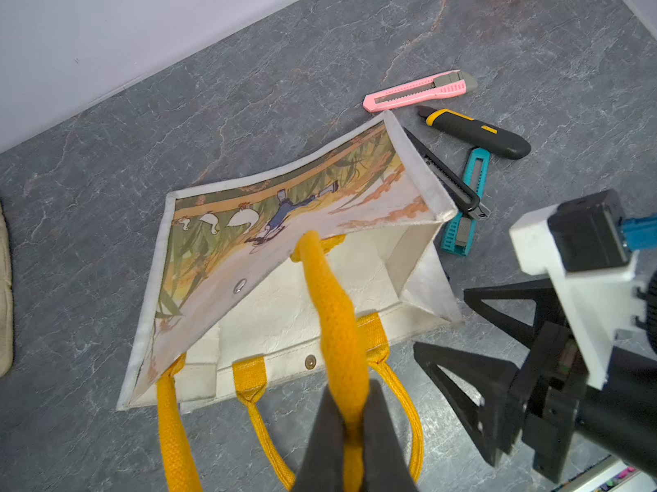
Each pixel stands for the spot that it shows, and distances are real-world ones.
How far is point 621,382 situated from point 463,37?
1.466ft

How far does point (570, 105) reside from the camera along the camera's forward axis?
363 mm

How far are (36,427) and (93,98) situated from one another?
436 millimetres

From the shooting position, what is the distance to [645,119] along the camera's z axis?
0.348 meters

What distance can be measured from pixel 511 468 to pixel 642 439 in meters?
0.236

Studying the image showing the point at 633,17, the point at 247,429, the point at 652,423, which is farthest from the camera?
the point at 633,17

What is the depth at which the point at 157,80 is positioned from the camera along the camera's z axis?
442mm

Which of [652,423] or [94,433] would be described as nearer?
[652,423]

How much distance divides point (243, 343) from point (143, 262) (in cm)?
18.7

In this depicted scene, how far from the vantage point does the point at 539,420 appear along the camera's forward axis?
0.151 m

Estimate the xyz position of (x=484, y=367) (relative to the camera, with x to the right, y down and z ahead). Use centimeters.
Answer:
(9.2, 6.7, 15.8)

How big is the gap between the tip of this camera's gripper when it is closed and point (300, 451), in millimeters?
296

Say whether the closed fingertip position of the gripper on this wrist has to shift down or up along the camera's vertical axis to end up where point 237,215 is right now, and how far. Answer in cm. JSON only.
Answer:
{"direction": "up", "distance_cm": 8.5}

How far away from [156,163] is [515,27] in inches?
22.11

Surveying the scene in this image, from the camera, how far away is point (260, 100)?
416 millimetres

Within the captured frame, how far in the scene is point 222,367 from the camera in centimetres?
31.8

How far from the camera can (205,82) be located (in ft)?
1.418

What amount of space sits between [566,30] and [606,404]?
493mm

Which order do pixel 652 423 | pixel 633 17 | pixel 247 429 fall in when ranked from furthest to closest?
pixel 633 17, pixel 247 429, pixel 652 423

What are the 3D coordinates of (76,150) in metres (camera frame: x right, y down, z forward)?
(-0.377, -0.135, 0.435)

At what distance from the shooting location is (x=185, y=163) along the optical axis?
41.2cm

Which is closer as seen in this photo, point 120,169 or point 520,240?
point 520,240

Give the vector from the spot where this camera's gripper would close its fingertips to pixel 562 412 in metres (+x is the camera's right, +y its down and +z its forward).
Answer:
(0.119, 0.034, 0.045)

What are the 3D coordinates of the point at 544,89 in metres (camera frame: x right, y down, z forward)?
(0.306, -0.208, 0.371)

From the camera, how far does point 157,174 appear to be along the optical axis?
1.356ft

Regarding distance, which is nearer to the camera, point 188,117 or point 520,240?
point 520,240

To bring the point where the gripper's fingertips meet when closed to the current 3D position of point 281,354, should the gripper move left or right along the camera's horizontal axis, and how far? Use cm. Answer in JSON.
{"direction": "left", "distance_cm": 6.0}
